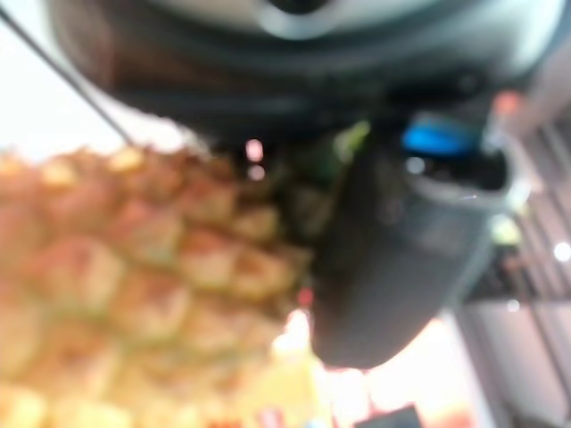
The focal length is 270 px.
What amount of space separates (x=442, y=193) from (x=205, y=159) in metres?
0.058

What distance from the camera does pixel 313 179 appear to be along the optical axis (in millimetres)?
69

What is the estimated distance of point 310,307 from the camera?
69 millimetres

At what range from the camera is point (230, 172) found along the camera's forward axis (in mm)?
72

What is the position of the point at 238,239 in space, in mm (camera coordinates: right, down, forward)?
(-14, 4, 64)

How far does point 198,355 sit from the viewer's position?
0.061 metres

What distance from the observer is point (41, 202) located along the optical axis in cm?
5.6

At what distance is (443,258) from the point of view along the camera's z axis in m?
0.048

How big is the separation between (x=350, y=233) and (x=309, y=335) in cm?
3.8

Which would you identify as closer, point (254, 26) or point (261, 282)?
point (254, 26)

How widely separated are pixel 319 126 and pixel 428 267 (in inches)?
1.35

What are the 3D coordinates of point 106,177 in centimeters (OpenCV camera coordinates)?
(-4.4, -1.1, 6.2)

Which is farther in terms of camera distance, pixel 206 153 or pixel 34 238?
pixel 206 153

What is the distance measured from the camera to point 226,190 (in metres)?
0.067

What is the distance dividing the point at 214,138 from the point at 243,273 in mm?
32

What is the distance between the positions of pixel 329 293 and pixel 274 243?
1.8 centimetres

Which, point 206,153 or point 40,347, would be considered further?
point 206,153

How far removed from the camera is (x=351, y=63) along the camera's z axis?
0.044m

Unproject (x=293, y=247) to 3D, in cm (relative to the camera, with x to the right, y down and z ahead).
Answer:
(-0.2, 0.6, 7.0)

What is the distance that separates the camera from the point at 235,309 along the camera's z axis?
0.205 feet
